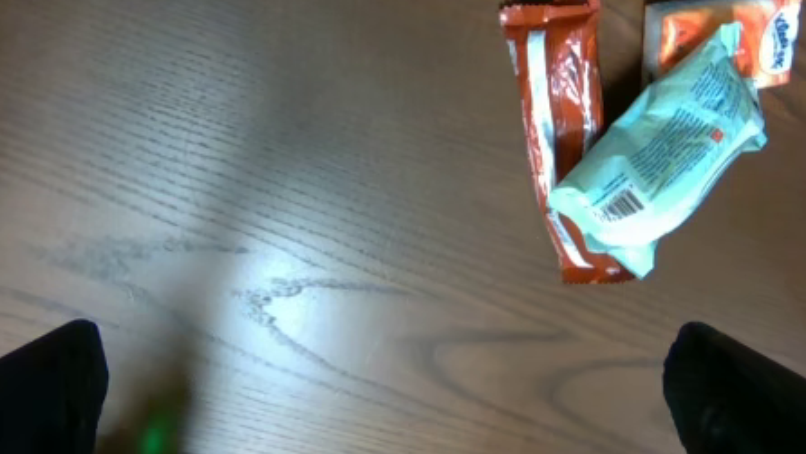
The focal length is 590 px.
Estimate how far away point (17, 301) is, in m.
0.35
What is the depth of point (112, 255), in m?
0.34
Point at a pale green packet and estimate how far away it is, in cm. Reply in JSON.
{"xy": [642, 179], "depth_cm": 29.0}
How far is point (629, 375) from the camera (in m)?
0.41
